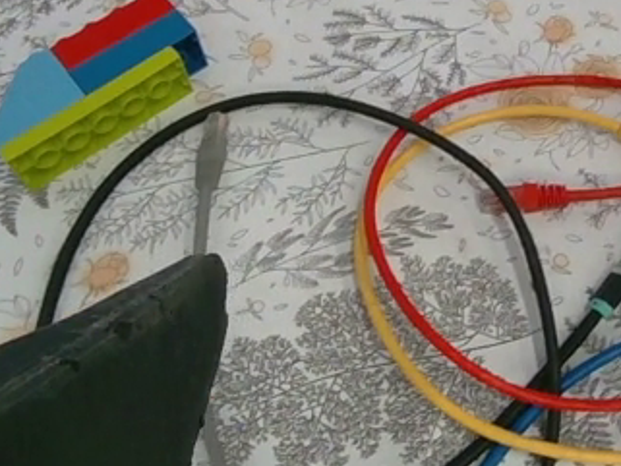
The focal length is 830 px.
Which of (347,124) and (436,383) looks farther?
(347,124)

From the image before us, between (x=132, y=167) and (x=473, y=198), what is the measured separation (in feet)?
0.57

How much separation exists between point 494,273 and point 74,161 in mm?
221

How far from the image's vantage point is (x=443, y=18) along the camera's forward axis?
0.47 metres

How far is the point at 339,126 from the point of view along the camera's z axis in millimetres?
450

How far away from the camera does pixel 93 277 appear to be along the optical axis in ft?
1.41

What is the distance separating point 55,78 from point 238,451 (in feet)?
0.68

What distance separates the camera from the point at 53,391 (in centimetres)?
9.8

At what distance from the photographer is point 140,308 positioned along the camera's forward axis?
0.396ft

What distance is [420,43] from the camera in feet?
1.53

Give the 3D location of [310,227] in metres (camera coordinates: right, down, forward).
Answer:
(0.002, -0.003, 0.426)

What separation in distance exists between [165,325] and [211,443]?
26.8 cm

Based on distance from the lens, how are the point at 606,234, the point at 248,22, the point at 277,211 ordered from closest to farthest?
the point at 606,234 → the point at 277,211 → the point at 248,22

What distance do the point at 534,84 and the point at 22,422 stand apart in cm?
39.2

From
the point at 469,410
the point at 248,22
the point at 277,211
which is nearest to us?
the point at 469,410

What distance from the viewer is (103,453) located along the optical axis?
0.361 ft

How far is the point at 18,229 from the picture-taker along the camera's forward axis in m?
0.45

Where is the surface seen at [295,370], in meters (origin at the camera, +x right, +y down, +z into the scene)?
(-0.005, 0.062, 0.397)

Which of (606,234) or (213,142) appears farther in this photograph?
(213,142)

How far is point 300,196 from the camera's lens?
43.4cm

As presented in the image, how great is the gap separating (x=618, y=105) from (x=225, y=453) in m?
0.27

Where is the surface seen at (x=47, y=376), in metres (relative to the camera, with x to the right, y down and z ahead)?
(-0.027, 0.015, 0.098)
